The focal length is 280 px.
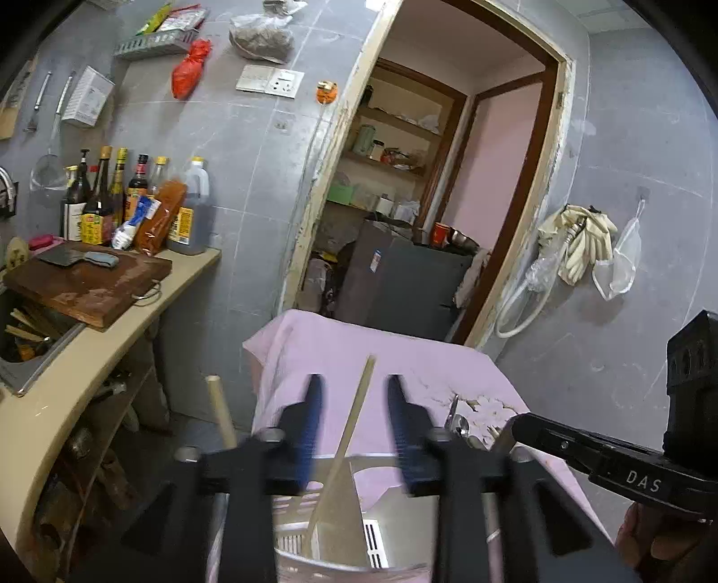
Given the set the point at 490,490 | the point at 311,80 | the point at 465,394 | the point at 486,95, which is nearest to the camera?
the point at 490,490

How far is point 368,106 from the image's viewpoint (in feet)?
5.286

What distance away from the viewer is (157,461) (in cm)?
72.0

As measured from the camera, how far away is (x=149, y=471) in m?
0.665

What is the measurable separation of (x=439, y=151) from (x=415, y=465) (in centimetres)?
216.6

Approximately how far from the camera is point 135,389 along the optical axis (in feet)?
1.933

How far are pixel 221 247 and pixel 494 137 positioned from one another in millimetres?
1604

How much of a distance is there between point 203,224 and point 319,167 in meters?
0.338

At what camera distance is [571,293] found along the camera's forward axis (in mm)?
708

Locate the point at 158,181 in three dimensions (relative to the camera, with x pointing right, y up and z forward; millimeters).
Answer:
(-549, 369, 564)

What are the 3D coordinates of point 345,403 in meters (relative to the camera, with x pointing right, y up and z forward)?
(-0.012, -0.122, 0.358)

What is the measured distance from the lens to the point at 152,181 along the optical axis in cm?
55.5

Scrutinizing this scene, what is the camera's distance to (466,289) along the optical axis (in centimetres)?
124.1

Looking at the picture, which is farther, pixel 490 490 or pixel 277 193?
pixel 277 193

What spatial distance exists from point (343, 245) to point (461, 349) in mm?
1442

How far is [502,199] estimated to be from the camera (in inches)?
46.42

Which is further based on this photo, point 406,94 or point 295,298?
point 406,94

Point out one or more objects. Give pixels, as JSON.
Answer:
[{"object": "pale wooden chopstick", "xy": [348, 437]}]
